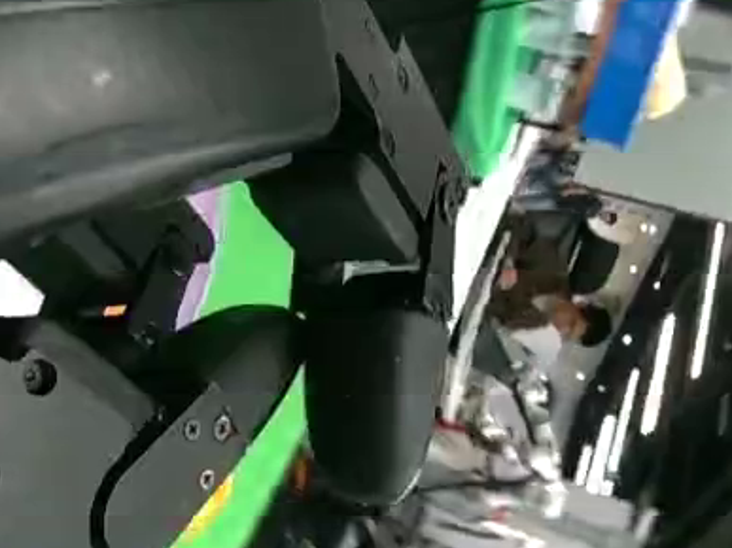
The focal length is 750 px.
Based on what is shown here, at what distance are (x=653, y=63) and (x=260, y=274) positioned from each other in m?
0.680

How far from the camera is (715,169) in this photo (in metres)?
1.364

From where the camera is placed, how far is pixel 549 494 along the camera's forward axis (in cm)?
260.2

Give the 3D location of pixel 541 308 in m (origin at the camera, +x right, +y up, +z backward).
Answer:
(0.721, -0.148, -3.080)

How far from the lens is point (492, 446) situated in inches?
110.52

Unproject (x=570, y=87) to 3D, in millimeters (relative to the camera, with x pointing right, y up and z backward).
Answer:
(286, 261, -1074)

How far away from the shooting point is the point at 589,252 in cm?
348.8

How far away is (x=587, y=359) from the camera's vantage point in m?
5.905

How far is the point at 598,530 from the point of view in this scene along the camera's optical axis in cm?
270.0

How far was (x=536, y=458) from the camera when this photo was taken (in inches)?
103.82

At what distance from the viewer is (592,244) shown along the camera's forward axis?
3.499 m

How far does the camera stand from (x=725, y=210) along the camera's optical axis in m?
1.306

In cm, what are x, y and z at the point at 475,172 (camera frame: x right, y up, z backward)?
(15.9, 14.6, -110.5)
